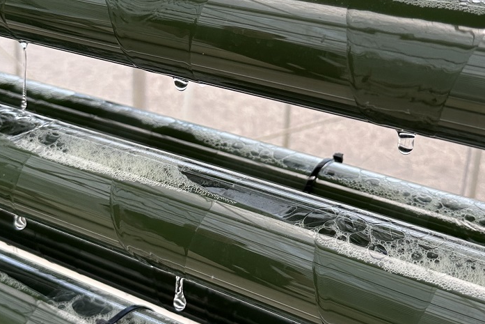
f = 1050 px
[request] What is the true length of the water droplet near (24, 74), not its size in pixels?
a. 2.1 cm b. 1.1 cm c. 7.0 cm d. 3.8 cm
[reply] d. 3.8 cm
